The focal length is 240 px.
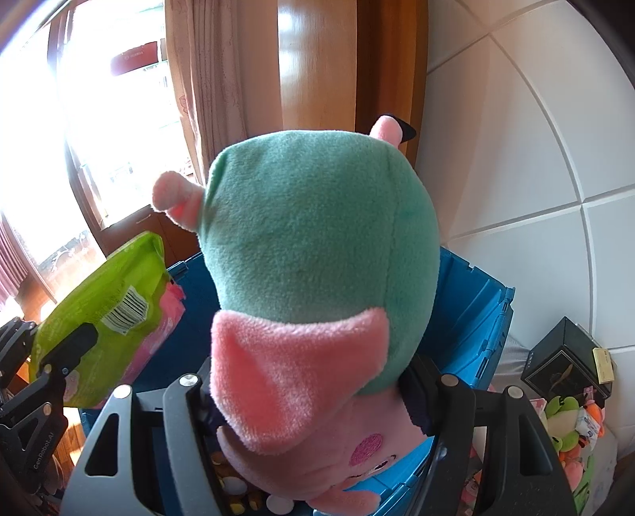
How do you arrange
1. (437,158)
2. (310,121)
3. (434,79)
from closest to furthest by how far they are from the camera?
(434,79) → (437,158) → (310,121)

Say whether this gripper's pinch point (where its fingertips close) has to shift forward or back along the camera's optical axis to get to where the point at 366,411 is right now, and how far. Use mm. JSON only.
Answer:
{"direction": "back", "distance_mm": 51}

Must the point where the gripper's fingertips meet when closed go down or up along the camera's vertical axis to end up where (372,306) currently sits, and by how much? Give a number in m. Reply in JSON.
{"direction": "up", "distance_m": 0.027}

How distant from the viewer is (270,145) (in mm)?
77

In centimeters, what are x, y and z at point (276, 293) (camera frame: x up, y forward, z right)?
(-0.7, 6.6, -1.1)

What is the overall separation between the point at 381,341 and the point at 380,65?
59.3cm

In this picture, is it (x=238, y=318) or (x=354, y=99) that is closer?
(x=238, y=318)

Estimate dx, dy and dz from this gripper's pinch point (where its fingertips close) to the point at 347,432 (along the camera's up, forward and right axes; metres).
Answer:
(-0.022, -0.056, 0.010)

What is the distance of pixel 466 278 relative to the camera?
33.9 cm

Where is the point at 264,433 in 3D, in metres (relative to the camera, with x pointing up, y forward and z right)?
(-0.045, 0.055, -0.015)

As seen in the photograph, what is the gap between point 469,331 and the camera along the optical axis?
1.134 feet

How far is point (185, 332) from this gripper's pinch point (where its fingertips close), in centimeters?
32.7

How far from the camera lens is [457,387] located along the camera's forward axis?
68 mm

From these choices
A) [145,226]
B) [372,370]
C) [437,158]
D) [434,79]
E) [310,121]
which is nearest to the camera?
[372,370]

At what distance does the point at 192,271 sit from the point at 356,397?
1.074ft

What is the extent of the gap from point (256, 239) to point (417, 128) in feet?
1.842

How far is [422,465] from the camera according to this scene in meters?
0.141

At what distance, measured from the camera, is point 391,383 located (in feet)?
0.270

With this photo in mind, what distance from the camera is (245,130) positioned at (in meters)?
1.156

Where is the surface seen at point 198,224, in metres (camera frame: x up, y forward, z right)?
(0.018, 0.089, -0.048)

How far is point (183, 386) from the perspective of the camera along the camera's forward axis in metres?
0.069

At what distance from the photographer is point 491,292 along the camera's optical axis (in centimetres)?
30.9

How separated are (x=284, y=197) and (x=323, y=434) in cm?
7.6

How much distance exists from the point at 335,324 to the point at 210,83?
1.269 metres

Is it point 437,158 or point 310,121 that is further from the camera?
point 310,121

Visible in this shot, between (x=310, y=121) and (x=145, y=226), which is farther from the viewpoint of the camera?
(x=145, y=226)

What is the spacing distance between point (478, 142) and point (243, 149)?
0.579m
